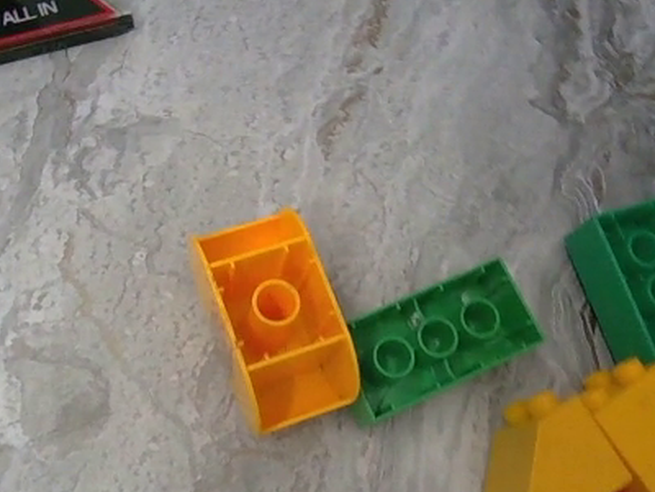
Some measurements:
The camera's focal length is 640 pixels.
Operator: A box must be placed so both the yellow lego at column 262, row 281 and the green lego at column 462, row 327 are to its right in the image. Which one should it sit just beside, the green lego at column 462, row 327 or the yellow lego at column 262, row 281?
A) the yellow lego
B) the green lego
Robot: A)
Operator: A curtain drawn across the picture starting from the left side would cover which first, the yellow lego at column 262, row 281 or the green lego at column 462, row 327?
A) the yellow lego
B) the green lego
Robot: A)
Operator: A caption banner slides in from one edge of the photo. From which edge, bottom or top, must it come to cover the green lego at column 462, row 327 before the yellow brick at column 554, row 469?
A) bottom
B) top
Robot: B)
